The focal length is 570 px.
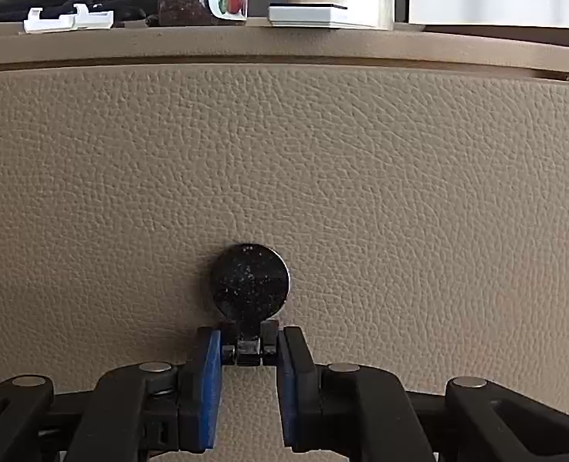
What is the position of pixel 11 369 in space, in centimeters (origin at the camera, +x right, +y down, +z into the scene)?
(-7.9, 4.1, 15.1)

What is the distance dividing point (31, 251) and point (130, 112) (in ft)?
0.15

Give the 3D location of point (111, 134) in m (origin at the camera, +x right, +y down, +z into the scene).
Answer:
(-0.041, -0.023, 0.132)

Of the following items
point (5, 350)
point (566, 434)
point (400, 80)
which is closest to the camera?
point (566, 434)

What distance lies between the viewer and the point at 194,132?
5.21 inches

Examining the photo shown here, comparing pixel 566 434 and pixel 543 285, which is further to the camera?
pixel 543 285

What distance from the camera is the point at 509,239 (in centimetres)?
14.3

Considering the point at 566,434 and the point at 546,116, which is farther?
the point at 546,116

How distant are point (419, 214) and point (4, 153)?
105 millimetres

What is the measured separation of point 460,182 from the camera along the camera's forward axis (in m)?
0.14

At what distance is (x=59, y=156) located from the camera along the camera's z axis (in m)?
0.13

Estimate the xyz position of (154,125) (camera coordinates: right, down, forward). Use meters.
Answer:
(-0.030, -0.025, 0.131)

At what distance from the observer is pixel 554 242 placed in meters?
0.14

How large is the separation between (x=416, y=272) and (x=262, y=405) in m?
0.06

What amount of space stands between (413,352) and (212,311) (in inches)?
2.17

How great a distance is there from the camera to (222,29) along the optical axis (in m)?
0.29

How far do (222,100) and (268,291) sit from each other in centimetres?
4.7

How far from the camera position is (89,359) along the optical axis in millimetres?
151

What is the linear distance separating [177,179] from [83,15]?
0.26 m

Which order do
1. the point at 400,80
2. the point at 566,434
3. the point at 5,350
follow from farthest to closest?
the point at 5,350 > the point at 400,80 > the point at 566,434

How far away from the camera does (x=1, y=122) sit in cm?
13.0

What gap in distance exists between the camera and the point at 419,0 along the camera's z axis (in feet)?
3.30
